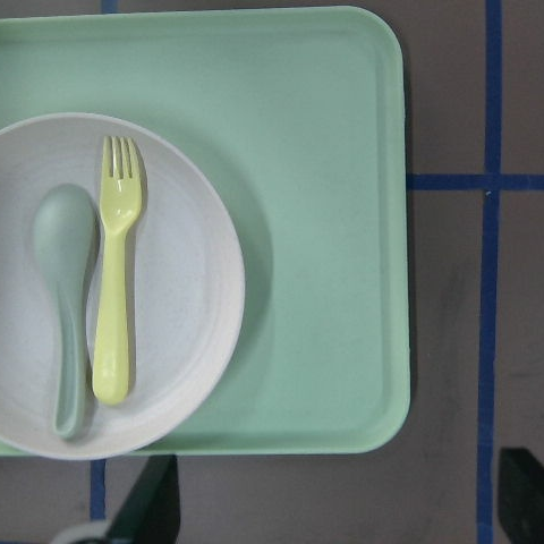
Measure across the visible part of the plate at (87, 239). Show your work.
True size ≈ 20.3 cm
Edges: (87, 113), (87, 458)
Size in pixels = 458 - 113 = 345 px
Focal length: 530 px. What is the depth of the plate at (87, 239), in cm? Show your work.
Depth = focal length × true size / size in pixels = 530 × 20.3 / 345 = 31.2 cm
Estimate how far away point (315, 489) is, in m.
0.331
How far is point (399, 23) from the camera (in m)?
0.324
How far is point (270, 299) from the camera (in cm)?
32.8
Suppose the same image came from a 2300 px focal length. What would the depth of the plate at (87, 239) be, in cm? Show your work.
Depth = focal length × true size / size in pixels = 2300 × 20.3 / 345 = 135.3 cm
